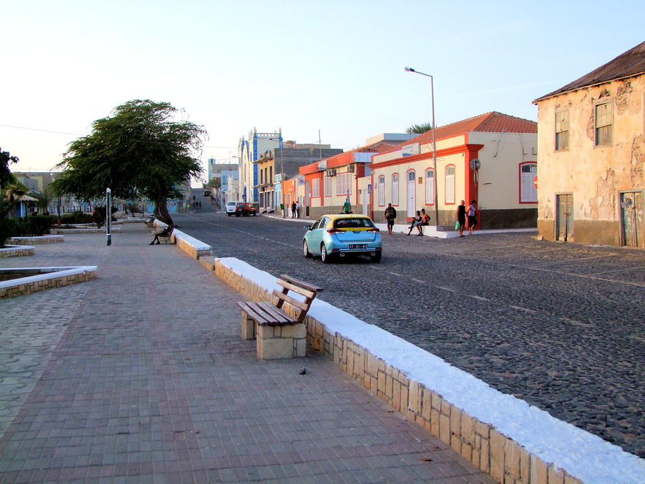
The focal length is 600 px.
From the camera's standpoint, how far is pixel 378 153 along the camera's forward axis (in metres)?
45.2

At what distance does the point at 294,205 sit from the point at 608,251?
41072 mm

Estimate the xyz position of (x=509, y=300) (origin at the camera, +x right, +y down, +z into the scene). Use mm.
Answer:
(3219, 1015, 10352)

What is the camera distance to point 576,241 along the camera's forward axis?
22.7 meters

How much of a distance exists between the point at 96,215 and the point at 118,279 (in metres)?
30.7

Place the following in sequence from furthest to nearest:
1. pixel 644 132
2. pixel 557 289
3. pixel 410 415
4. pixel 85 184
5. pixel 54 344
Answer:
pixel 85 184 > pixel 644 132 > pixel 557 289 > pixel 54 344 > pixel 410 415

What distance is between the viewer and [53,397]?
5176 mm

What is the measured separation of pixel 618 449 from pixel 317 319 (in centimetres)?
398

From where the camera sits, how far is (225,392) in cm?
529

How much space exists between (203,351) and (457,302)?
16.3 ft

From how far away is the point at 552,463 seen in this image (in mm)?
3021

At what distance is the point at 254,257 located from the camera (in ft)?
63.8

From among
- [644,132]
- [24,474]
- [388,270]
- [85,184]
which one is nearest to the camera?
[24,474]

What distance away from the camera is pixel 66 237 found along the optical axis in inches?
1284

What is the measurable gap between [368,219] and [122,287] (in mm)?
7986

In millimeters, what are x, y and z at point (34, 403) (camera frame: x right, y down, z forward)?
(-2399, 1345, 5000)

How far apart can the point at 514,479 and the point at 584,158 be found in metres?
21.1

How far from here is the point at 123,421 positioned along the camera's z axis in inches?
180

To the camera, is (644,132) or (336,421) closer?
(336,421)

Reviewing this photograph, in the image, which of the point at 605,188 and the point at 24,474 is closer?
the point at 24,474

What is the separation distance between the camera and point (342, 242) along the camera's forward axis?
17.3 metres

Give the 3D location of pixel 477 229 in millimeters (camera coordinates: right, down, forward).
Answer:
(8312, -691, 32156)

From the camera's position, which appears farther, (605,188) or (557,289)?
(605,188)
